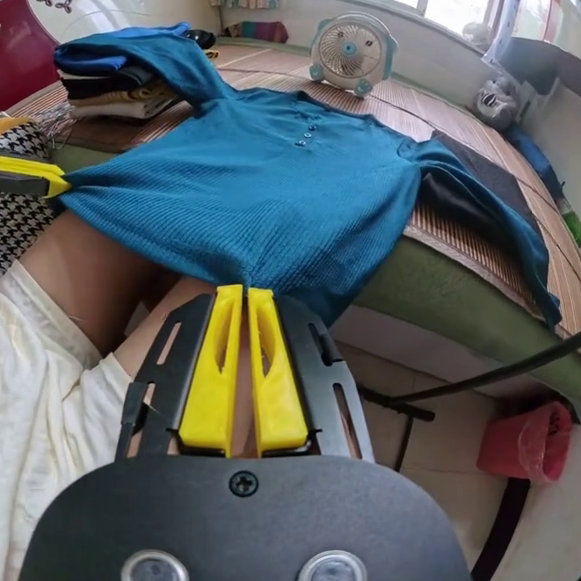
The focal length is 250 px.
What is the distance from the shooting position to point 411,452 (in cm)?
69.2

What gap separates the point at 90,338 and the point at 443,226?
1.976ft

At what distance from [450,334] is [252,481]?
50.9 cm

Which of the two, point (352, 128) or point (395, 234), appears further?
point (352, 128)

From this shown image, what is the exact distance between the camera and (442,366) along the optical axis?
746 mm

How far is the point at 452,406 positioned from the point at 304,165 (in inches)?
38.47

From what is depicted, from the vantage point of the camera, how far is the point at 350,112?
2.001ft

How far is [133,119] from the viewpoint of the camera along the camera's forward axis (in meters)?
0.471

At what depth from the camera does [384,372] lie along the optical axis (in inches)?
32.09

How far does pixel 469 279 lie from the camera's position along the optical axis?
0.382m

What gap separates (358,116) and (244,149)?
0.408m

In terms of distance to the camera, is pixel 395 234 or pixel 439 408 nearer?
pixel 395 234

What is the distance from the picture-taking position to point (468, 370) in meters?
0.713

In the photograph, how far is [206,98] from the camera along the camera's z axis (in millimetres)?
463

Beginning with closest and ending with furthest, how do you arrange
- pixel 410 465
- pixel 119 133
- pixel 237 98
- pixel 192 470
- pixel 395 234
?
pixel 192 470 < pixel 395 234 < pixel 119 133 < pixel 237 98 < pixel 410 465

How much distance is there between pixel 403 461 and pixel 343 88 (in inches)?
52.46

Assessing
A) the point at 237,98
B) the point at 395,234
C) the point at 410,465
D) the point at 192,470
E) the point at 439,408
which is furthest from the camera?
the point at 439,408

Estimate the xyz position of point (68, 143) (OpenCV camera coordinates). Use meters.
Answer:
(-0.581, -0.411, 0.416)

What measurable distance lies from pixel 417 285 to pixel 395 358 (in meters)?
0.483

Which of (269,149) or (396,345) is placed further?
(396,345)

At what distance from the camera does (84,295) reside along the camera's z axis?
0.755 ft

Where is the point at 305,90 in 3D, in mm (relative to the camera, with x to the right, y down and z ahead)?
(73, -662, 669)

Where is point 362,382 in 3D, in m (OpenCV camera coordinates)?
(0.251, 0.308, 0.788)
